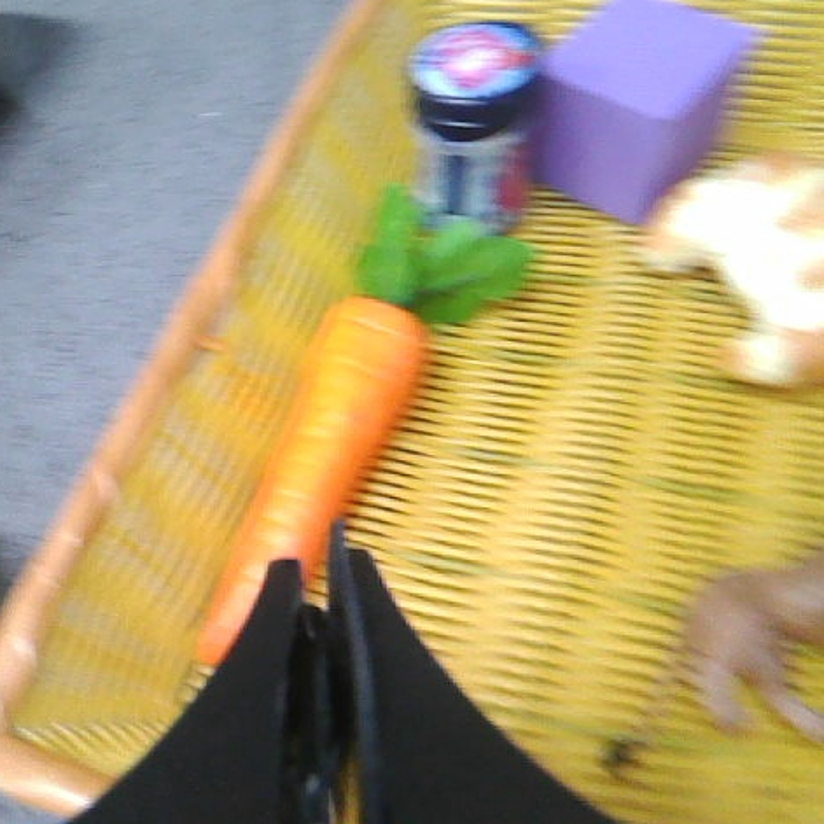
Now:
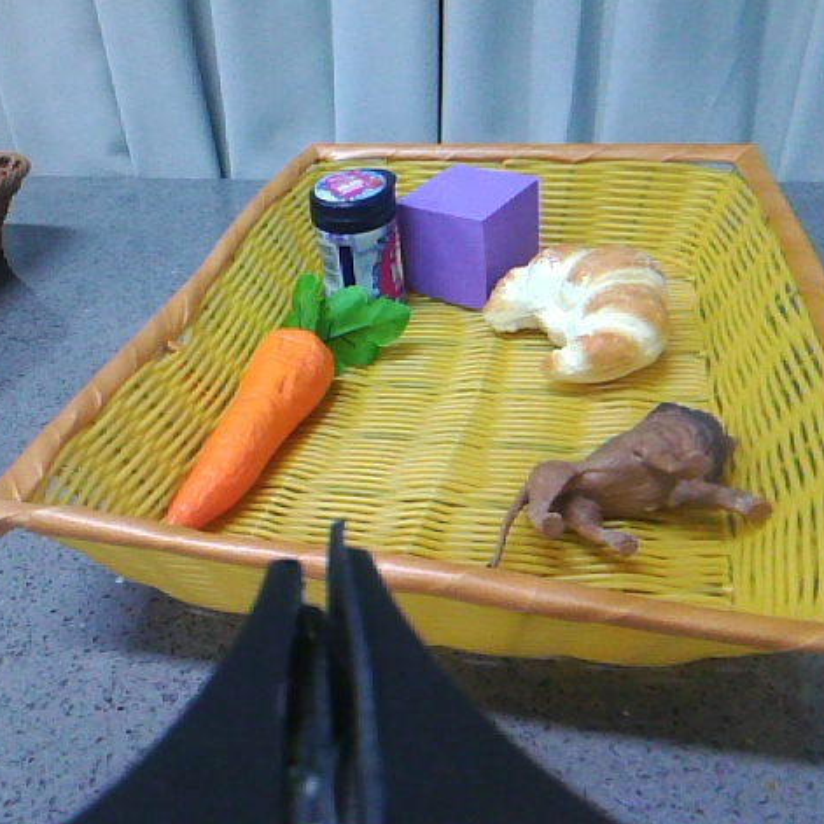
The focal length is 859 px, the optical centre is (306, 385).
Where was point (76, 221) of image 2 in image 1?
[83, 8]
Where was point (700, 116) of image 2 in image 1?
out of view
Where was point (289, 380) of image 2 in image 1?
[363, 399]
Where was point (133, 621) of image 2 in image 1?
hidden
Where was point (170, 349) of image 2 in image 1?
[206, 349]
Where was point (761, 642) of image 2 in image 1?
out of view
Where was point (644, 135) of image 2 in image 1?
out of view
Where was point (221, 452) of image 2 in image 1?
[273, 533]
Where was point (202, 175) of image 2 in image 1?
out of view
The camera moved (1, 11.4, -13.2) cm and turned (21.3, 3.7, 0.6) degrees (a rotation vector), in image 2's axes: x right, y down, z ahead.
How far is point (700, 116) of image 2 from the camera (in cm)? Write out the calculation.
Match in image 1: out of view, so can't triangulate
Estimated depth: about 66.3 cm
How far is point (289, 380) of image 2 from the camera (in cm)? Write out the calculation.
Match in image 1: (363, 399)
Lens distortion: small
With the camera's turn undone = (363, 399) rotated by (-21.3, -3.7, -0.6) degrees = (311, 735)
Disparity in y = 735 - 380 = 355 px
Pixels from centre = 735 - 385 = 350 px
Depth = (focal length * move down - pixels from centre * move ahead) / disparity = (859 * 11.4 - 350 * (-13.2)) / 355 = (9792.6 - (-4620)) / 355 = 14412.6 / 355 = 40.6 cm
